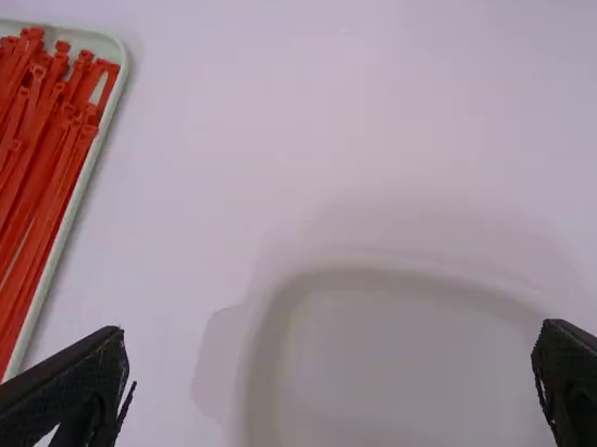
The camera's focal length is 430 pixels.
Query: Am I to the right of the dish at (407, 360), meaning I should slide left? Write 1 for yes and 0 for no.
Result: 0
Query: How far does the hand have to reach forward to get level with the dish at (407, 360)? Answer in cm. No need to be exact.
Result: Estimated 12 cm.
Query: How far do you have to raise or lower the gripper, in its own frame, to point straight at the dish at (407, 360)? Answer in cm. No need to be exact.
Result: Jog 14 cm down.
